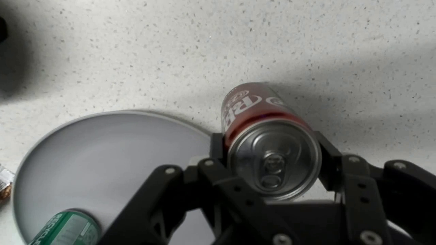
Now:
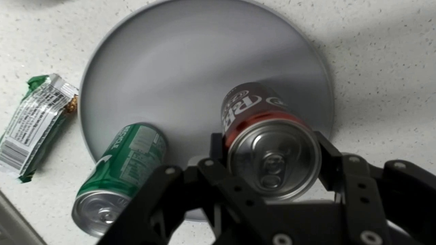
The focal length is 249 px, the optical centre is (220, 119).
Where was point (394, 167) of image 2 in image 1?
on the gripper
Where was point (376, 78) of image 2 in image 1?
hidden
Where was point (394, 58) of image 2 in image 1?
hidden
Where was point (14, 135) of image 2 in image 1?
out of view
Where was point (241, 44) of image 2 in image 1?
[172, 149]
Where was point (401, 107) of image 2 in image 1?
hidden
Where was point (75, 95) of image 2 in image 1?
[10, 182]
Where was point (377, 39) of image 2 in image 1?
hidden
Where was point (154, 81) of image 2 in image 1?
[90, 174]
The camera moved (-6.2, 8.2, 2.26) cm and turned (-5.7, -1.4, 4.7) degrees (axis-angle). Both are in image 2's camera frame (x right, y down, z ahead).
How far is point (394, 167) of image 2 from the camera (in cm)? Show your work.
Match in image 1: it moves with the camera, so can't triangulate
Depth ≈ 11.4 cm
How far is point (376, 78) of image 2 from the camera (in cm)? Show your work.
Match in image 1: hidden, so can't triangulate
Depth ≈ 26.4 cm
